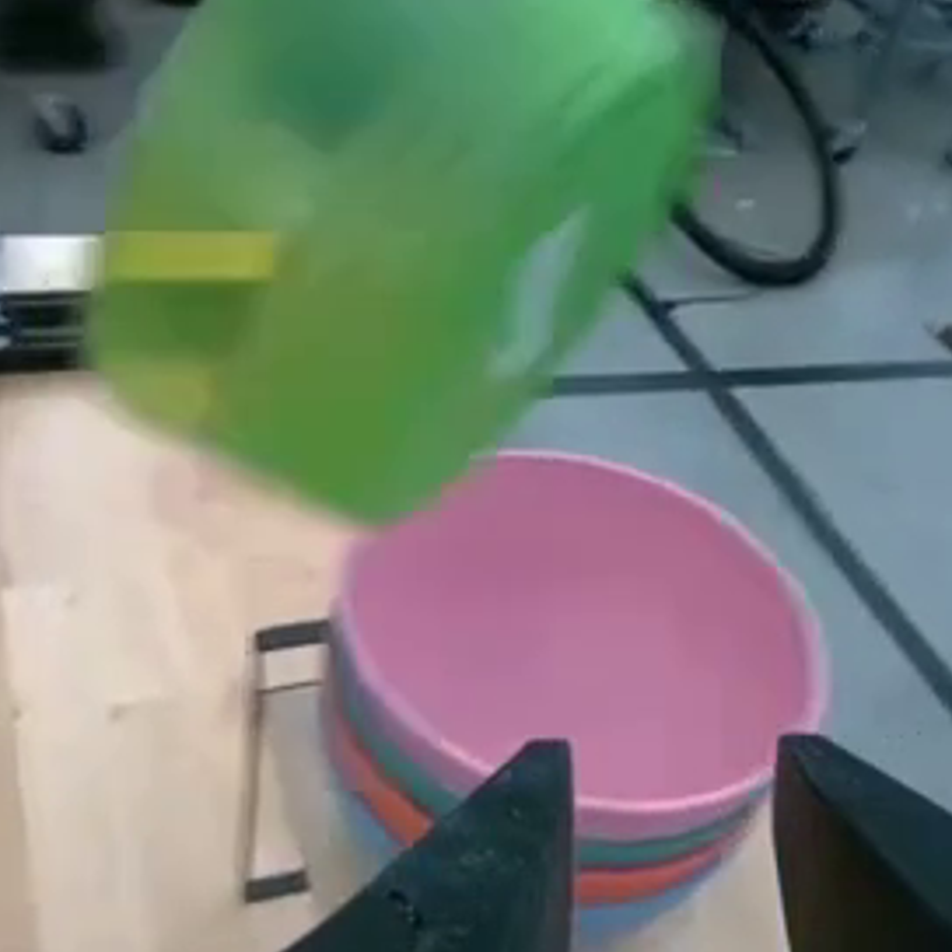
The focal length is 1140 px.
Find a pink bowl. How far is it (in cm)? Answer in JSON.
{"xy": [565, 610], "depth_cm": 39.9}
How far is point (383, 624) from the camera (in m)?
0.35
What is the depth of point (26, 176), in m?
2.65
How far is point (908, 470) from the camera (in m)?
2.51
